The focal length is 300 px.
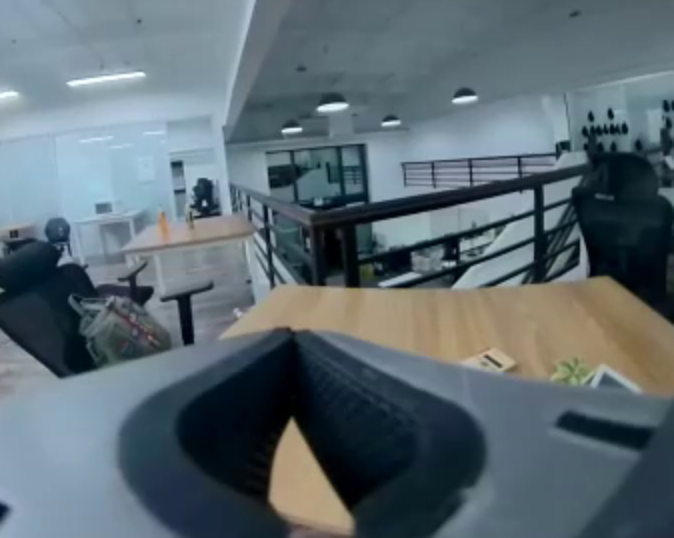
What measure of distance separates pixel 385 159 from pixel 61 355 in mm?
7103

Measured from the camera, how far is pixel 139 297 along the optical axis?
1688mm

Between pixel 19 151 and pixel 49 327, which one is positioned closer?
pixel 49 327

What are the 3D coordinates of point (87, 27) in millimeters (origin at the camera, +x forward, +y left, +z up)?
(2338, 3394, 3065)

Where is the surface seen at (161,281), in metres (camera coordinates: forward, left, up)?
(2.854, 1.784, -0.201)

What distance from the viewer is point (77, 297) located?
997mm

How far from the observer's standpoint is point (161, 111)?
4136 mm

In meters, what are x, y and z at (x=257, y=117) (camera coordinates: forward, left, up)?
(5.815, 1.728, 3.268)

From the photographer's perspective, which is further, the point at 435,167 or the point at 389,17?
the point at 435,167

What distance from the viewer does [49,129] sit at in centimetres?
327.4

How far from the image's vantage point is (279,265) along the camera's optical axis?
2.287m

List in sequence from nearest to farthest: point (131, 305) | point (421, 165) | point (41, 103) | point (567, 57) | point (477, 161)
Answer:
point (131, 305) < point (41, 103) < point (567, 57) < point (477, 161) < point (421, 165)

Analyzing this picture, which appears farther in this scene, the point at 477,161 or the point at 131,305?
the point at 477,161

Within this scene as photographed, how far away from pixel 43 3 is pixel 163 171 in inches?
125.10

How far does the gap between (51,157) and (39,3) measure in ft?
8.541

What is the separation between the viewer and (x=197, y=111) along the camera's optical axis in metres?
4.424

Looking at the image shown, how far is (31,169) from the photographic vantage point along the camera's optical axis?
3289 mm

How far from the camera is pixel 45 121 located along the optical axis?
3.196 m

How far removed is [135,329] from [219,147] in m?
4.561

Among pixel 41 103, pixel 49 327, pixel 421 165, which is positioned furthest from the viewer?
pixel 421 165

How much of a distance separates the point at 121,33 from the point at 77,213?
301.3 cm

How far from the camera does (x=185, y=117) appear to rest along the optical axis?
435.9cm

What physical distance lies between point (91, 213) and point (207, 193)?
90.47 inches
